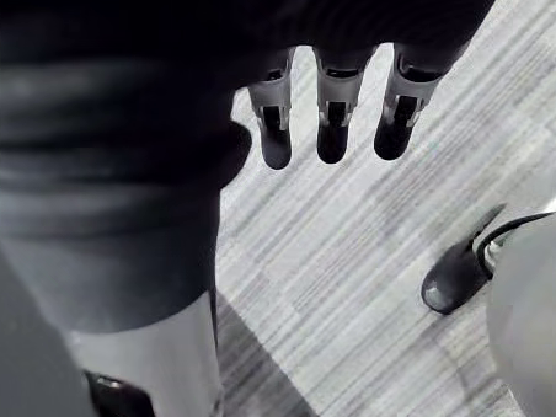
Prompt: How much distance separates the camera from the point at (362, 313)? A rough figure will do.
Response: 23 in

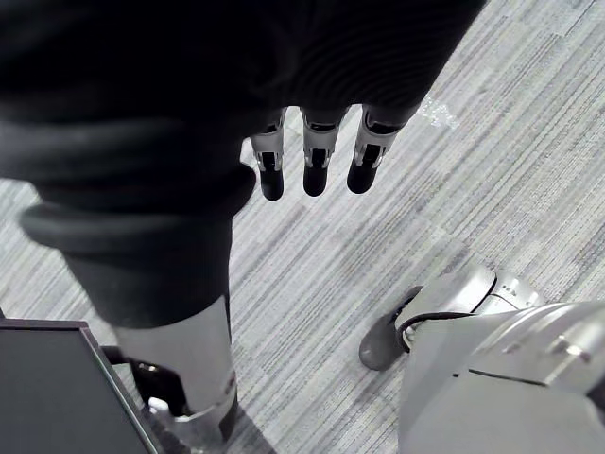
Prompt: How much distance separates the camera from the point at (387, 421)? A rough figure will do.
Response: 20 in

